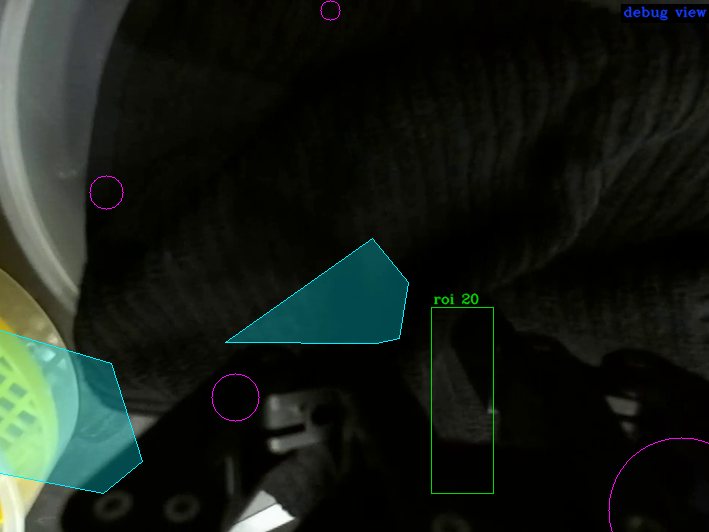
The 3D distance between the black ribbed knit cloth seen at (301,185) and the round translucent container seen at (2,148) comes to 8 centimeters.
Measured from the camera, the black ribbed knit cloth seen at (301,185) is 14 centimeters away.
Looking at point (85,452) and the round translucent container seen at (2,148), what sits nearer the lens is the round translucent container seen at (2,148).
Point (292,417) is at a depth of 12 centimeters.
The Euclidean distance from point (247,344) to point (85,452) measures 17 centimeters.
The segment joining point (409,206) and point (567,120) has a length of 4 centimeters.
